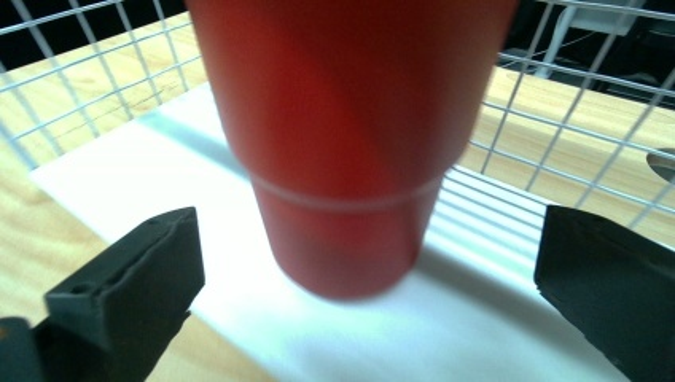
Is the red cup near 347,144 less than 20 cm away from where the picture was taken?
yes
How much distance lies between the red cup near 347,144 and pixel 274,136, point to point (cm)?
about 2.0 cm
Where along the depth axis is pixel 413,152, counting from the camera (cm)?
about 9.3 cm
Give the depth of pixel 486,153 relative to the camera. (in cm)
about 25.4 cm
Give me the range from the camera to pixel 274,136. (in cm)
about 9.1 cm
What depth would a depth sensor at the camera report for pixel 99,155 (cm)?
about 23.4 cm
